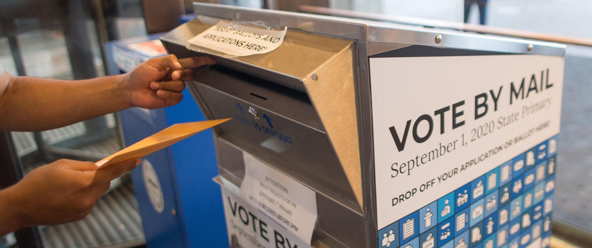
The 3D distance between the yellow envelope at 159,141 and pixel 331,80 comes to 27.1 cm.
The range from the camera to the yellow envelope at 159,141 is 85.9 cm.
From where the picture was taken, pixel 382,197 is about 86.0 cm away.
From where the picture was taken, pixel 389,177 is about 86.0 cm away.
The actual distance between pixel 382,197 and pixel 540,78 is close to 40.9 cm.
